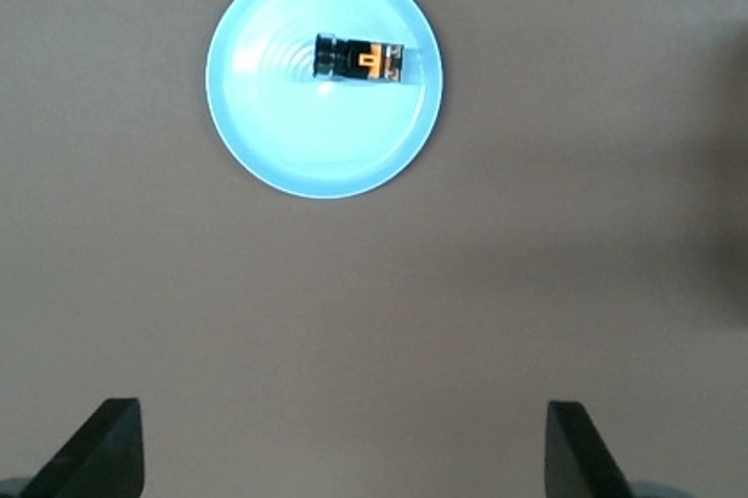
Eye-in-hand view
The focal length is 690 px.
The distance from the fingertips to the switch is 38 cm.
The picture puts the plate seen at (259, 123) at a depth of 55 cm.
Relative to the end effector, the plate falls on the left.
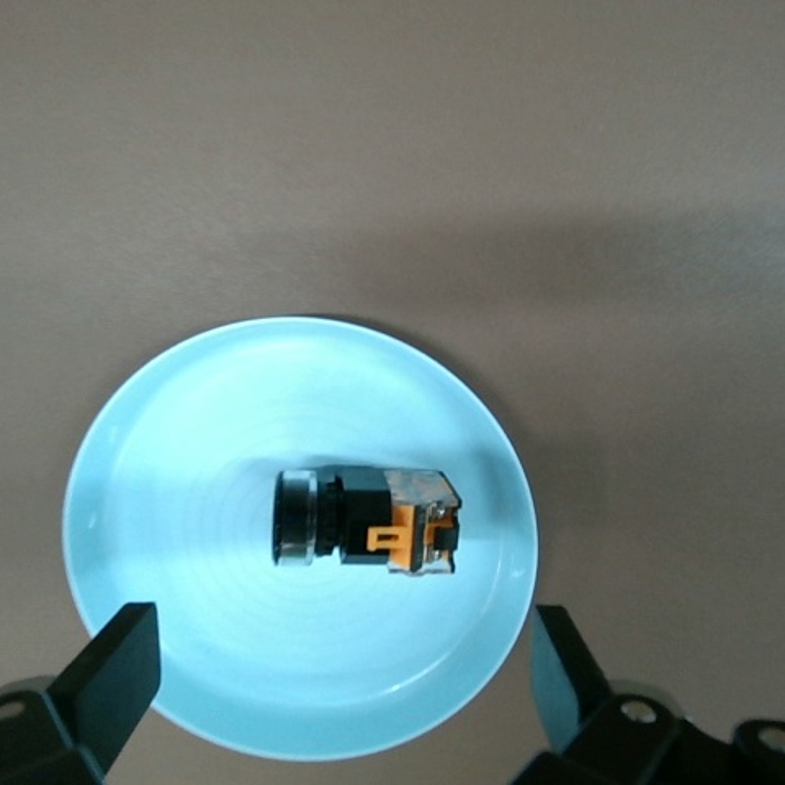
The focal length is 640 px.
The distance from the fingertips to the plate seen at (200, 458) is 12 cm.
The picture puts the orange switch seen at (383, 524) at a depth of 22 cm.
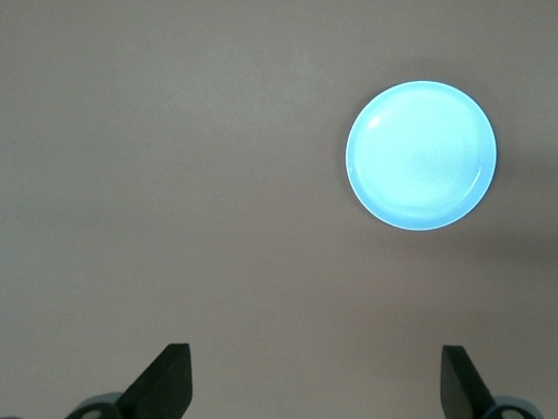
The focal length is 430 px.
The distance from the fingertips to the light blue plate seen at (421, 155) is 41 cm.
